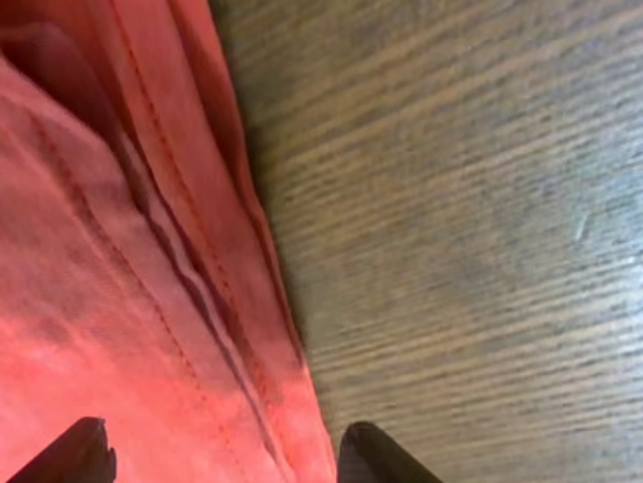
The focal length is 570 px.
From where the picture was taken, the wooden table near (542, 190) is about 3.8 in away.
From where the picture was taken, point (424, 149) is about 3.7 in away.
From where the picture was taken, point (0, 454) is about 5.7 in away.
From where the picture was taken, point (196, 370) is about 4.7 in away.
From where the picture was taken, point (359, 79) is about 3.6 in away.
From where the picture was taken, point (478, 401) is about 4.6 in away.
